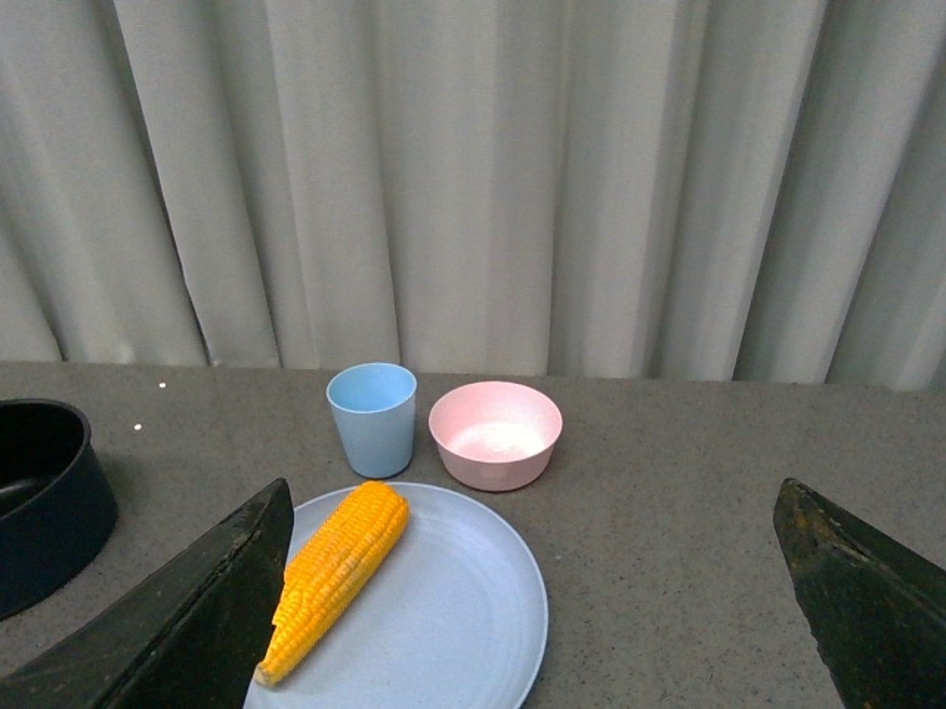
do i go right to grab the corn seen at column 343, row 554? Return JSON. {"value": false}
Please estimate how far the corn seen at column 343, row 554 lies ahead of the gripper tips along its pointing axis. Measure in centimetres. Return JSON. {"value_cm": 19.7}
